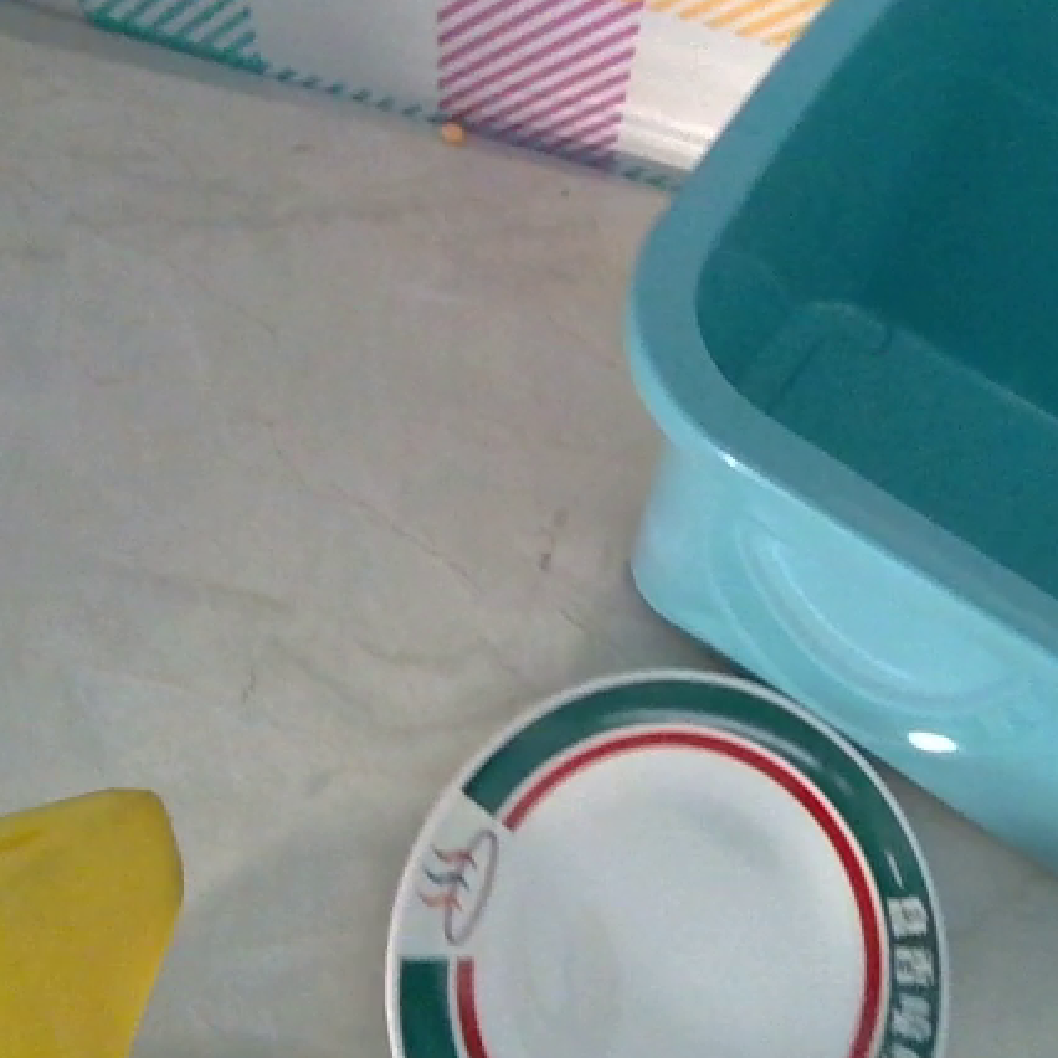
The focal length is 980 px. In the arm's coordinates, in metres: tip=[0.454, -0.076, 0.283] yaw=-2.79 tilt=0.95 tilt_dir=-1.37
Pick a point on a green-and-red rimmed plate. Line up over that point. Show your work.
Green-and-red rimmed plate: pixel (666, 917)
Spot straight below the gripper: (499, 938)
Offset right in the image ≈ 0.056 m
Offset up in the image ≈ 0.006 m
Image right, in the arm's axes = (cos(yaw), sin(yaw)) = (cos(-2.79), sin(-2.79)) = (-0.939, -0.344)
Image up, in the arm's axes = (-sin(yaw), cos(yaw)) = (0.344, -0.939)
Move = offset right · image right + offset up · image up = 0.056 · (-0.939, -0.344) + 0.006 · (0.344, -0.939) = (-0.051, -0.025) m
Goal = tip + move = (0.454, -0.076) + (-0.051, -0.025) = (0.403, -0.101) m
Length of the move = √((-0.051)² + (-0.025)²) = 0.057 m
Lined up already (within 0.02 m)? 0.057 ≥ 0.02, so no
